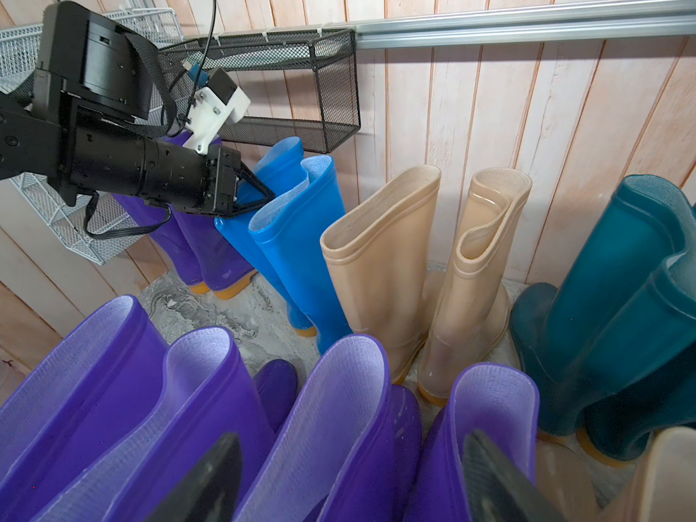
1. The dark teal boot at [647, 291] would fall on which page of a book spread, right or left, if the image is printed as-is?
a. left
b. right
b. right
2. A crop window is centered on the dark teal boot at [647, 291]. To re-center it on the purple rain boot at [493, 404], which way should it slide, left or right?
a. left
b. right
a. left
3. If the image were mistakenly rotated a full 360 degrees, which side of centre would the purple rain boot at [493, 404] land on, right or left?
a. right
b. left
a. right
